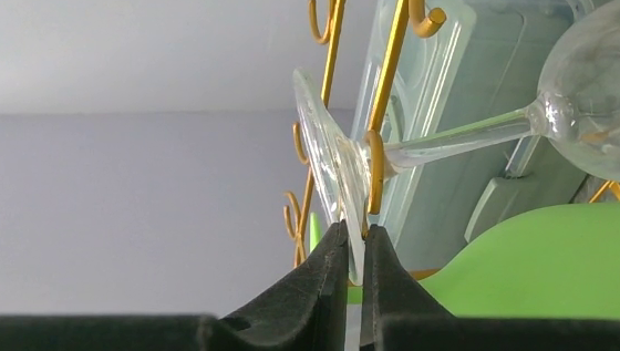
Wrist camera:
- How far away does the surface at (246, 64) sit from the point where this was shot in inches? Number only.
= 29.9
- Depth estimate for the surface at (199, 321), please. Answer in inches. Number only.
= 1.4
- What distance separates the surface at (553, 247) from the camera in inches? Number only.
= 7.6
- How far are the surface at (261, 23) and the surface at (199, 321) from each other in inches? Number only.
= 26.4
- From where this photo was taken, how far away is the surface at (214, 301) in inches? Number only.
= 31.3
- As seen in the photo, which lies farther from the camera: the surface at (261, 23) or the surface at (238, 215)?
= surface at (238, 215)
